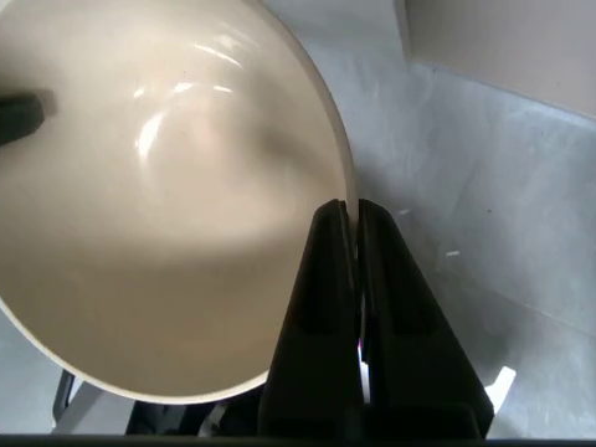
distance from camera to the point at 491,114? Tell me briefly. Looks like 21.7 in.
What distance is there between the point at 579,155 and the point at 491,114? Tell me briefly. About 5.0 in, straight-line.
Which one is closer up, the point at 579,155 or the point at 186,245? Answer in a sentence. The point at 186,245 is closer.
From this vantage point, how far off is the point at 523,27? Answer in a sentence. I'd say 16.8 in.
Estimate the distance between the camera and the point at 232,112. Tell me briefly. About 7.3 in.
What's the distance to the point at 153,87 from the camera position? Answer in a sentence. It's about 7.5 in away.
